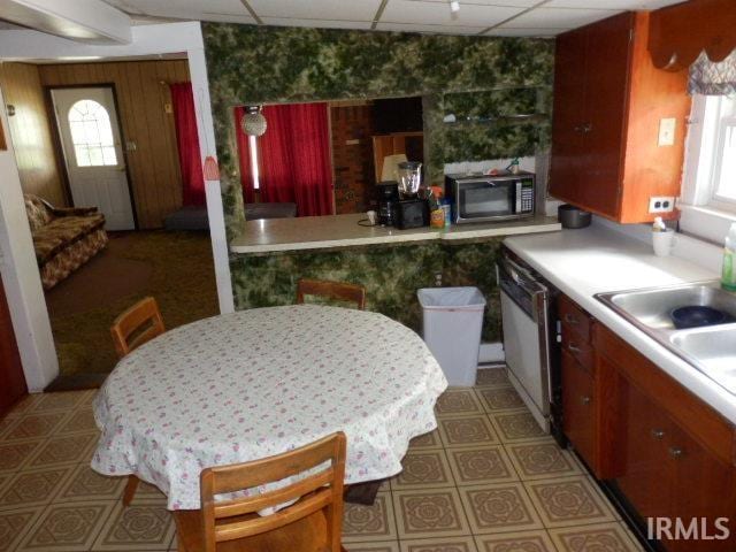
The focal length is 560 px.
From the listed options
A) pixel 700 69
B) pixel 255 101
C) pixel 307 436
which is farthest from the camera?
pixel 255 101

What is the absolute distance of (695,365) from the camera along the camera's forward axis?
65.3 inches

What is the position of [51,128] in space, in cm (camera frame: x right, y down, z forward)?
(-435, -203, 766)

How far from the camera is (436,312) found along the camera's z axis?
3215mm

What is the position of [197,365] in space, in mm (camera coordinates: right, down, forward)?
(-632, 330, 2064)

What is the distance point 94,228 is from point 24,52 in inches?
151

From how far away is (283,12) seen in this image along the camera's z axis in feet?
8.79

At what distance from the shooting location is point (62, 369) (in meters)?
3.80

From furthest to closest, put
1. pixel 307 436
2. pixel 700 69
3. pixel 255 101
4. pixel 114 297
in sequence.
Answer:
pixel 114 297 > pixel 255 101 > pixel 700 69 > pixel 307 436

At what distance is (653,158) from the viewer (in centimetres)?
262

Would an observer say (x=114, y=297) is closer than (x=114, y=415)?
No

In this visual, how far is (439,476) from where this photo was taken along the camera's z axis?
2.60 m

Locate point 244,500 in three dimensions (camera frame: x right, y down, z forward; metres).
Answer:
(-0.31, 0.55, 1.38)

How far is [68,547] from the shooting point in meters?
2.27

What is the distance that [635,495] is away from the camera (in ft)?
7.27

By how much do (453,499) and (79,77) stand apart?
757cm

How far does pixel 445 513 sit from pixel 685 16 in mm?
2248

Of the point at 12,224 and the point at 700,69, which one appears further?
the point at 12,224

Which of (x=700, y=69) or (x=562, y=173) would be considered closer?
(x=700, y=69)

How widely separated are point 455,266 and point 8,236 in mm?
2648

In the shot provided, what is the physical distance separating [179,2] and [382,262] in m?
1.75

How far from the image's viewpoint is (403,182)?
3457mm

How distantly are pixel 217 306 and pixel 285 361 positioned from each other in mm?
2900
